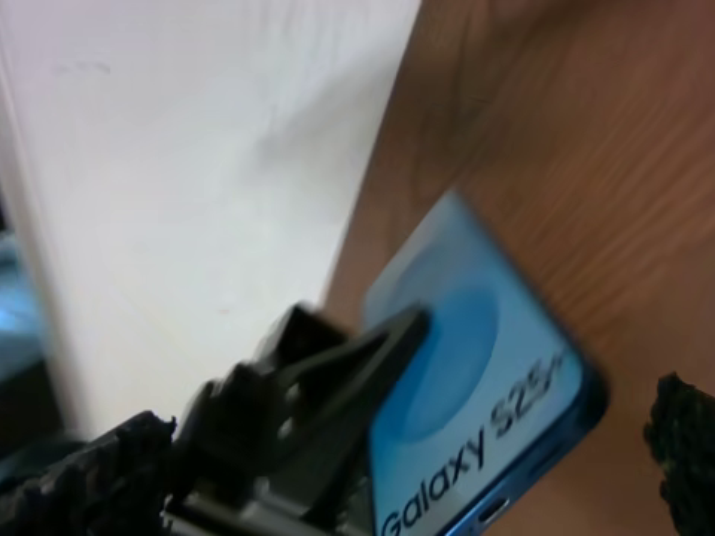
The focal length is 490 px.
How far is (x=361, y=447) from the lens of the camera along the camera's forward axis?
0.544 feet

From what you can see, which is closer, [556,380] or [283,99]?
[556,380]

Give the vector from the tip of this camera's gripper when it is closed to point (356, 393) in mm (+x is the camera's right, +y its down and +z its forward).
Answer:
(-7, 8, 68)

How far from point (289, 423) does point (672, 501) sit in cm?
12.1

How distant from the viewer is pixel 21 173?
15.96 inches

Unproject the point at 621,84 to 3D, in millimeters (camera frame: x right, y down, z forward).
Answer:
(193, -135, 337)

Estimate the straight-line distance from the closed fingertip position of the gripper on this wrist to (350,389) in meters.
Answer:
0.07

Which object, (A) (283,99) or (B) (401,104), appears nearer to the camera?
(A) (283,99)

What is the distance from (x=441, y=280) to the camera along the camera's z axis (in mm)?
177

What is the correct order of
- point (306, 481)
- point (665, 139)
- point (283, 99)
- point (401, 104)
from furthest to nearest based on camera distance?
1. point (401, 104)
2. point (283, 99)
3. point (665, 139)
4. point (306, 481)

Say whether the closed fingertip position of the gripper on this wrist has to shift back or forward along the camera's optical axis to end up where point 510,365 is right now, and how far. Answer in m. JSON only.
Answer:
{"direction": "forward", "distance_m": 0.024}

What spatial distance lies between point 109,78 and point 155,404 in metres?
0.53

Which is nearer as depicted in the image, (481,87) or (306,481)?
(306,481)

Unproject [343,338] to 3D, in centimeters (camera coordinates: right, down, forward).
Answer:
(-0.7, 3.9, 26.9)

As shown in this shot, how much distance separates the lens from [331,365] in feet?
0.62

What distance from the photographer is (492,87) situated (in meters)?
0.43

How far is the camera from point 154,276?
1.865 ft

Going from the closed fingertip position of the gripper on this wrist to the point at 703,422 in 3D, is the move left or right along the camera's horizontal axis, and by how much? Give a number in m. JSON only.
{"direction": "right", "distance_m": 0.049}

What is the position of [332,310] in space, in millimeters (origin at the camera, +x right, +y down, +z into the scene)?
(-37, 68, 779)

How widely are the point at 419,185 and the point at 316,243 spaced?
0.639ft

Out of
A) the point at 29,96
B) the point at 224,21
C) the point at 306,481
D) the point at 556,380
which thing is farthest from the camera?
the point at 224,21

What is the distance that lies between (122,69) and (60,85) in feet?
0.15

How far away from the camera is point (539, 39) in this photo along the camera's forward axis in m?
0.38

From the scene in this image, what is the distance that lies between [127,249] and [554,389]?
50.5 cm

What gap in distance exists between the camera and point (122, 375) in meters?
0.67

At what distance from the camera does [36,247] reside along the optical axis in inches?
18.21

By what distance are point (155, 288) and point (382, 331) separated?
18.56 inches
